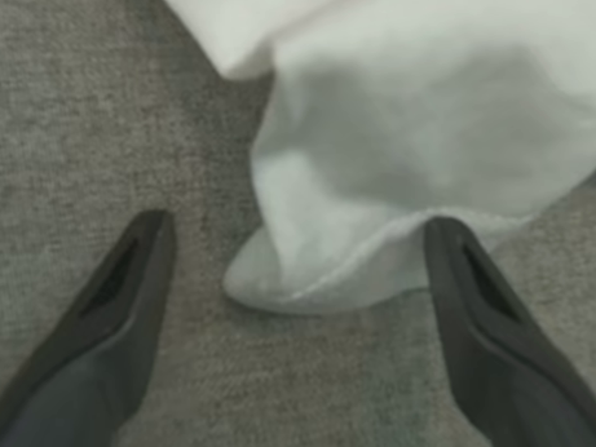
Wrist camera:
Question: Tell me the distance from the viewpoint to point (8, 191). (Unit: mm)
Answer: approx. 90 mm

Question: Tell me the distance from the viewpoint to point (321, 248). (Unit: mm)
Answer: approx. 97 mm

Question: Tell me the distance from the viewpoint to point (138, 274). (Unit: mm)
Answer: approx. 87 mm

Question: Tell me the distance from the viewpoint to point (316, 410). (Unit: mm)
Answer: approx. 100 mm

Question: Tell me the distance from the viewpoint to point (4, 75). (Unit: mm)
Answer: approx. 92 mm

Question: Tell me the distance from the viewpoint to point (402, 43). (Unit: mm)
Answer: approx. 86 mm

